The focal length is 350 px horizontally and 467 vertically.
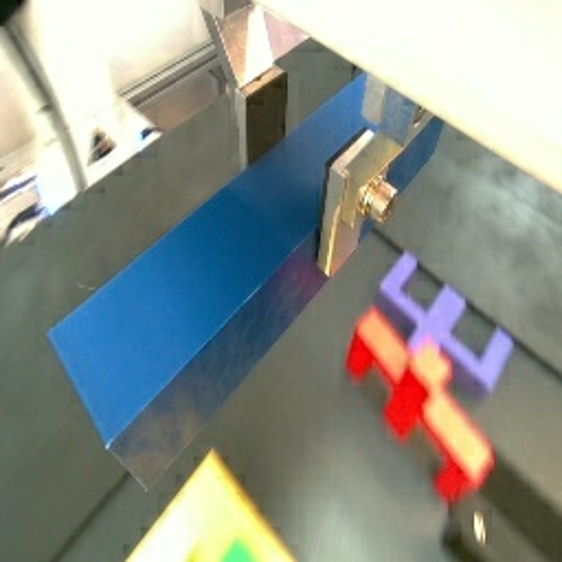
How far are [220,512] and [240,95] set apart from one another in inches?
10.65

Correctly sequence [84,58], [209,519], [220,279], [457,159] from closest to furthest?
1. [220,279]
2. [209,519]
3. [84,58]
4. [457,159]

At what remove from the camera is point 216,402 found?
0.465ft

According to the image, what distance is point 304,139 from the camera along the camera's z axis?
0.561 ft

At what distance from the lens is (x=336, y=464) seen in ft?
1.244

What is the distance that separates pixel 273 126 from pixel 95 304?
96 millimetres

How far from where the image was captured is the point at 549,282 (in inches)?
17.05

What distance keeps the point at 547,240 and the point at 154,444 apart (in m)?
0.510

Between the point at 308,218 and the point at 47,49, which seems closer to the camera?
the point at 308,218

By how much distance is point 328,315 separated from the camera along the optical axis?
47.2 cm

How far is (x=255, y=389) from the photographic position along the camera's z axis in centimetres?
41.9

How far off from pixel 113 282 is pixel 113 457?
29.2 cm

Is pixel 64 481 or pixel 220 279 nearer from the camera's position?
pixel 220 279

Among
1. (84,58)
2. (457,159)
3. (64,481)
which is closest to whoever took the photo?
(64,481)

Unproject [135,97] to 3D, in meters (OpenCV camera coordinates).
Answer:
(-0.305, -0.305, 0.747)

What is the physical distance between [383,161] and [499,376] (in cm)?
41.2

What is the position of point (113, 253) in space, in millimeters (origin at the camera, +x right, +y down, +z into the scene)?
(-168, -23, 357)

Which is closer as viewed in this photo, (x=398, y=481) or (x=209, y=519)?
(x=209, y=519)

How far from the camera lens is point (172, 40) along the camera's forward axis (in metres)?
0.812

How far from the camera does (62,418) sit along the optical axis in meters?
0.331

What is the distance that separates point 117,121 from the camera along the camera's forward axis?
0.466 metres

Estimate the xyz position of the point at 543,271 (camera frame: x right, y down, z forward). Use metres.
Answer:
(0.345, -0.012, 0.436)

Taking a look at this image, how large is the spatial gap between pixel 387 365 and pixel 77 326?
31.3cm
